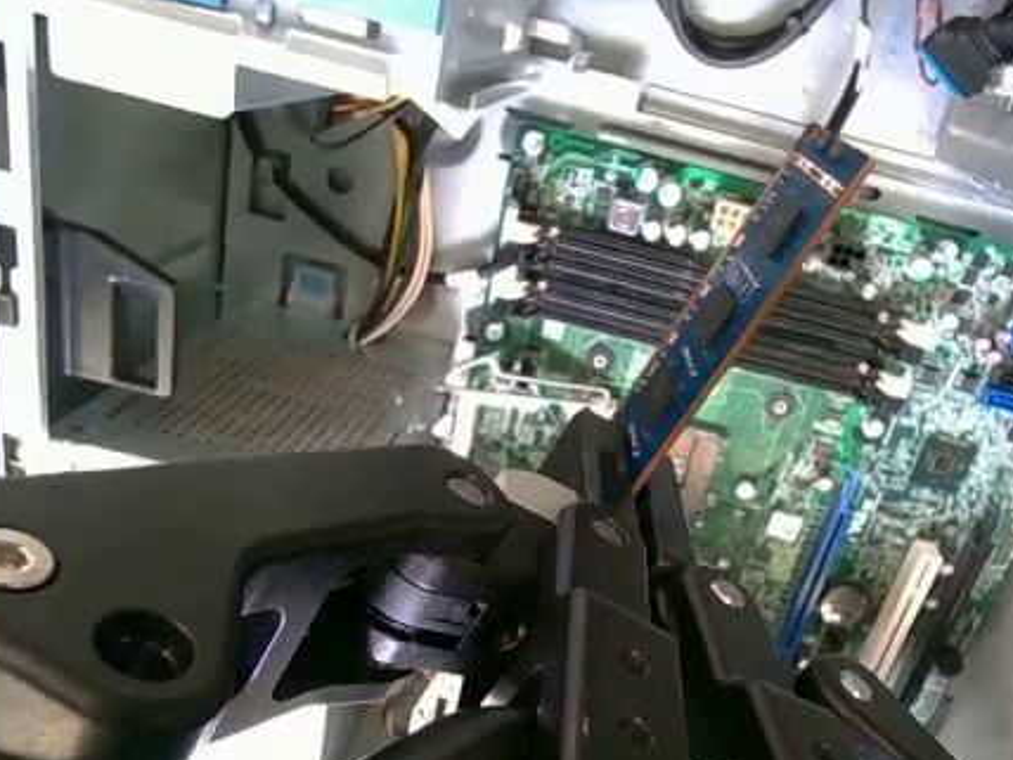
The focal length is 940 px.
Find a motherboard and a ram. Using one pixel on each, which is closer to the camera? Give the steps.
Motherboard: at (907, 429), depth ≈ 37.7 cm
Ram: at (749, 294), depth ≈ 13.9 cm
Comparison: 13.9 < 37.7
Closer to the camera: ram
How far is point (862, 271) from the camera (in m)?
0.345
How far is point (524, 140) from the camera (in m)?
0.337
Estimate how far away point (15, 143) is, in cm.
20.5
